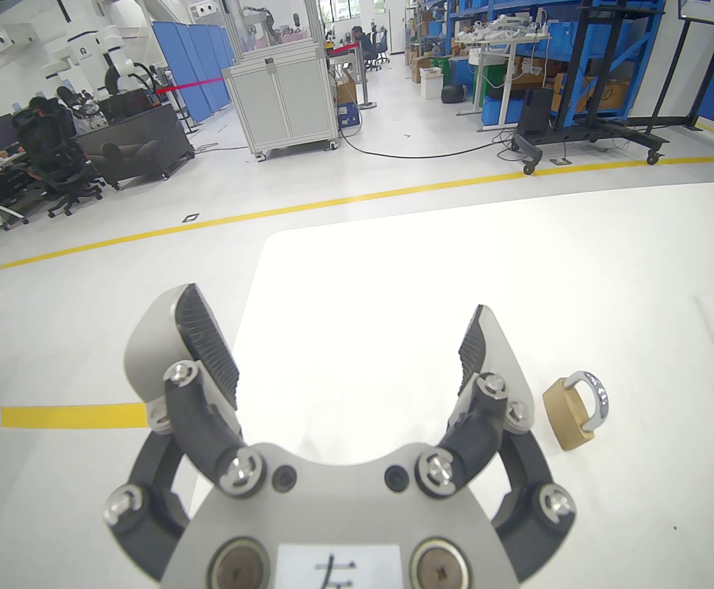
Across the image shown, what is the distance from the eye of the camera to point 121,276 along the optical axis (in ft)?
5.805

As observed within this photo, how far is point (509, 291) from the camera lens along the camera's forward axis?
12.19 inches

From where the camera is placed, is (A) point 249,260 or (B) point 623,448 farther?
(A) point 249,260

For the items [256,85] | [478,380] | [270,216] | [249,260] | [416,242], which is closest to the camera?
[478,380]

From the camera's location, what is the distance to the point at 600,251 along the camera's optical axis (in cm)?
32.5

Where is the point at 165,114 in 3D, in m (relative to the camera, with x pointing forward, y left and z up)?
(2.898, 2.067, 2.071)

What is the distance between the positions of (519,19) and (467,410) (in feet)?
13.683

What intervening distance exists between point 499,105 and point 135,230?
3.764m

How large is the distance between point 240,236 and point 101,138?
2.360 metres

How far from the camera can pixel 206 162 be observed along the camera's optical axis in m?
3.212

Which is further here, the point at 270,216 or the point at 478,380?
the point at 270,216

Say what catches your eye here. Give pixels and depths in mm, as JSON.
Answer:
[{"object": "padlock", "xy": [573, 409], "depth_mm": 189}]

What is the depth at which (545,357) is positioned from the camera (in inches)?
9.87

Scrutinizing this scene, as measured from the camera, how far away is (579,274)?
30.8 centimetres

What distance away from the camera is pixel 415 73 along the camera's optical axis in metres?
4.660

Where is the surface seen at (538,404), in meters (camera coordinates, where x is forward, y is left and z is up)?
(0.224, -0.167, -0.094)

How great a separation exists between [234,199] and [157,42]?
4458 mm

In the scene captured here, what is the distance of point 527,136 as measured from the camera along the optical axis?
82.70 inches
